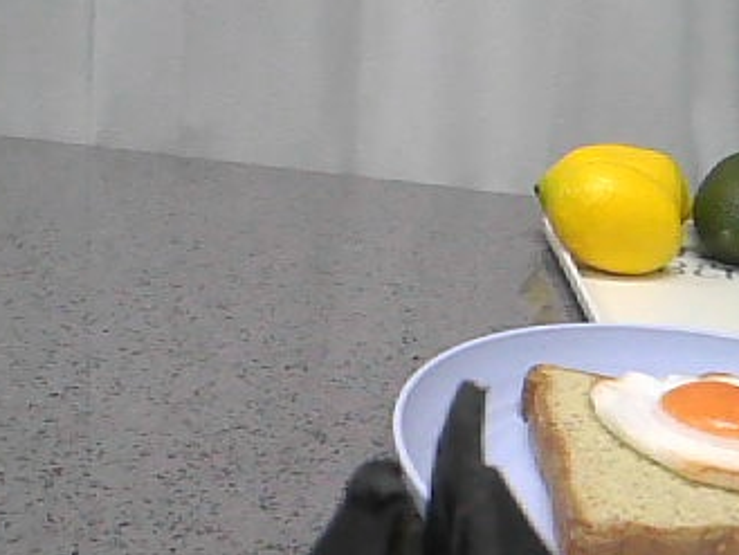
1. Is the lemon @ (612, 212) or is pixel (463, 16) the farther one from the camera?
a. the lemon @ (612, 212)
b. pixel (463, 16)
b.
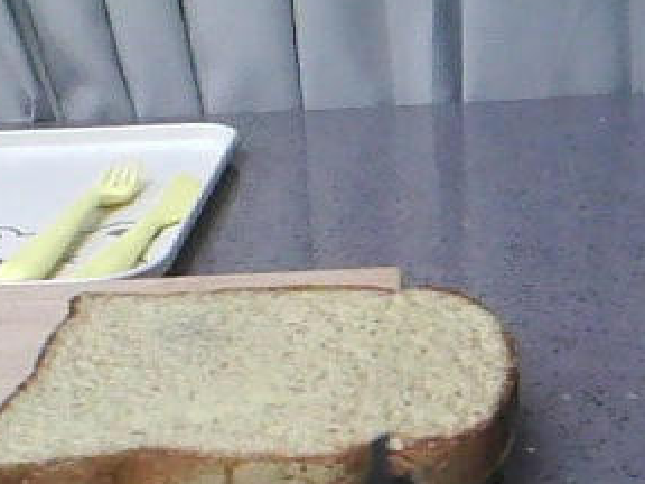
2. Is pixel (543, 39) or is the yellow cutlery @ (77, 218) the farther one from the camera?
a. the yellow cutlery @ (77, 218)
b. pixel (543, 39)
b.
